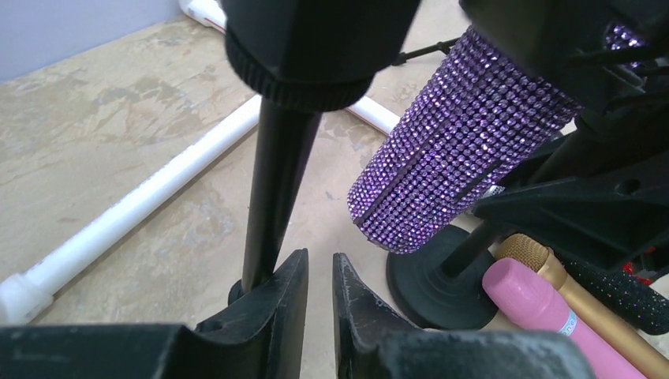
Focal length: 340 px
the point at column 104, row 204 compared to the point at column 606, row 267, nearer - The point at column 606, row 267
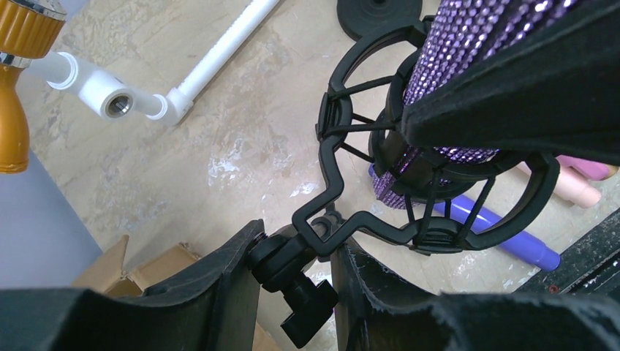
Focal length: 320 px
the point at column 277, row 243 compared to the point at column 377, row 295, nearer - The point at column 377, row 295
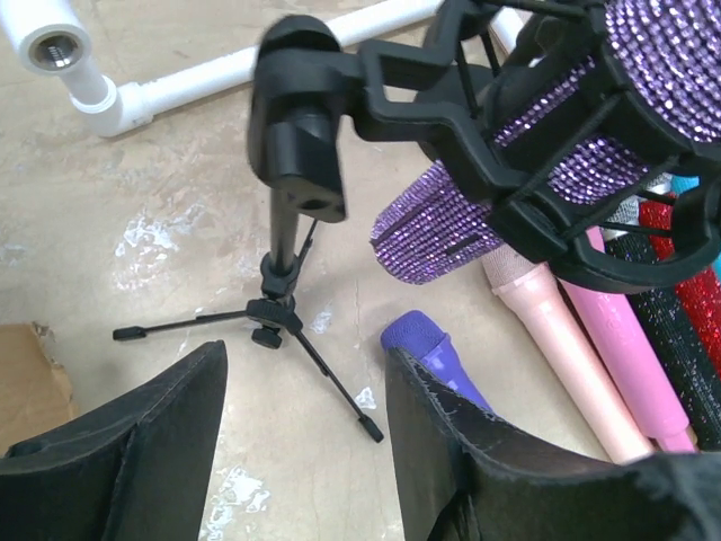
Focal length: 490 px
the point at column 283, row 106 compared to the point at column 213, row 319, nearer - The point at column 283, row 106
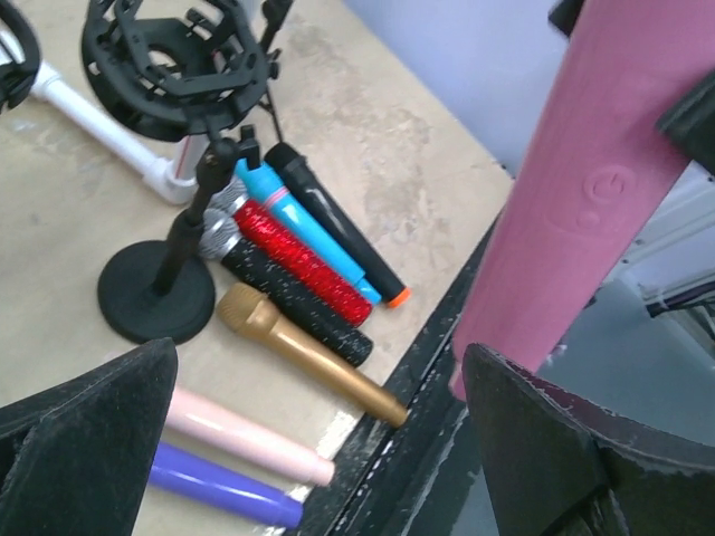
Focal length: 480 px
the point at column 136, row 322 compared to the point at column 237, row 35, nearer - The point at column 237, row 35
